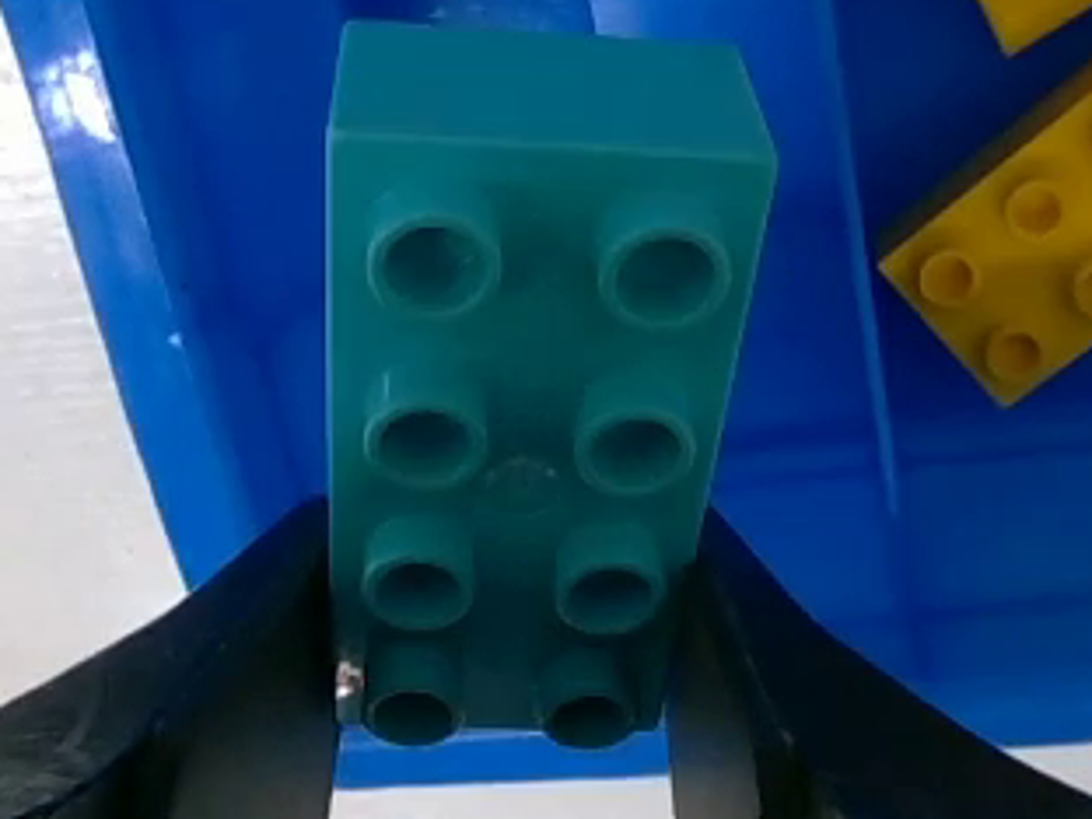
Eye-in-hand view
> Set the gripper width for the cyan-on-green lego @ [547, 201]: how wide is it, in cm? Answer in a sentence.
The true width of the cyan-on-green lego @ [547, 201] is 3.2 cm.
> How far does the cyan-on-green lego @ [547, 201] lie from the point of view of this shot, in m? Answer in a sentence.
The z-distance from the camera to the cyan-on-green lego @ [547, 201] is 0.099 m.
